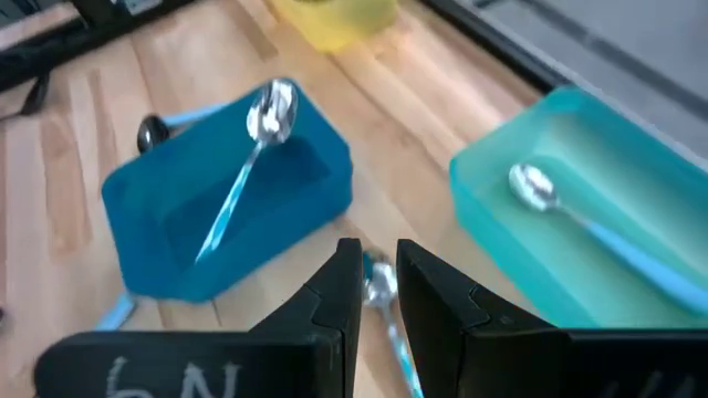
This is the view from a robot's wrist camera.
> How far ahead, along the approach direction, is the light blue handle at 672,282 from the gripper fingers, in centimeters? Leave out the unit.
10.9
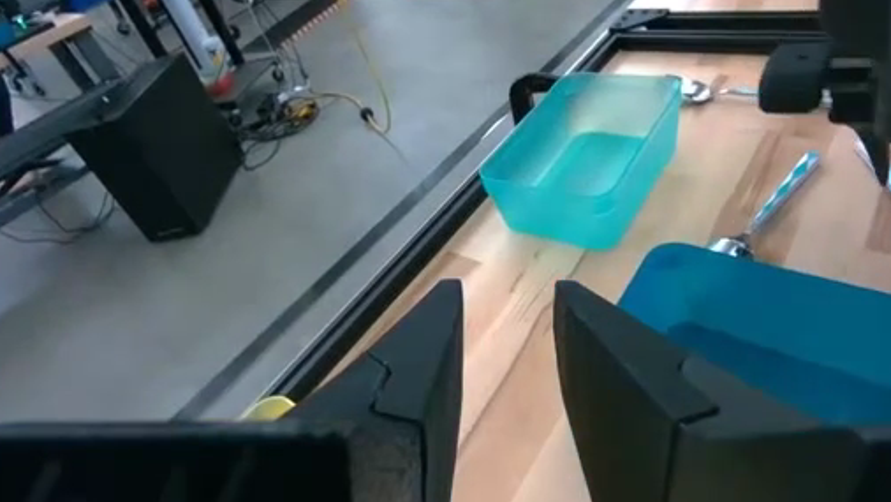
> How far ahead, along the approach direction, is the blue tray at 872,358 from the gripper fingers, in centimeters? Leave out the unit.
17.8
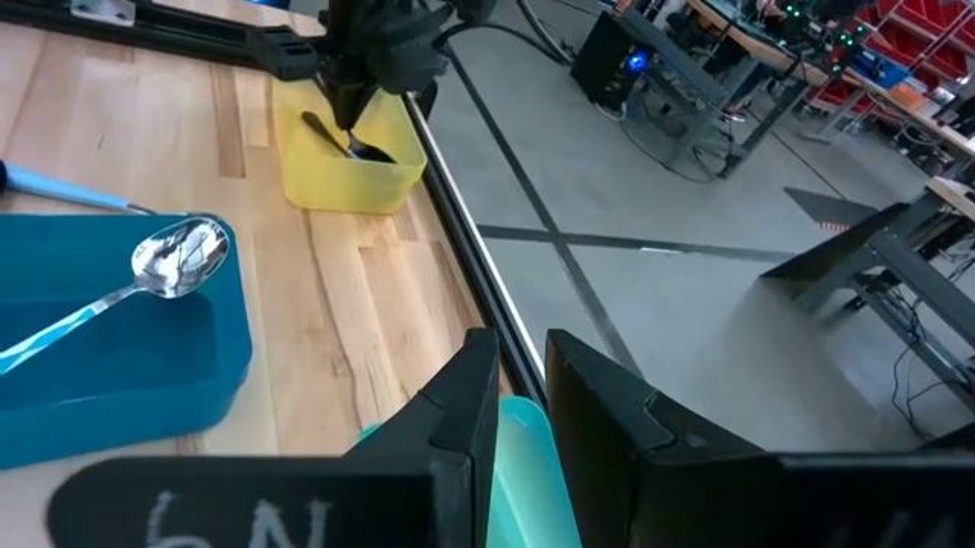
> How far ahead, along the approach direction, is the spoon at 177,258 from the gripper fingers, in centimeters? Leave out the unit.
18.9
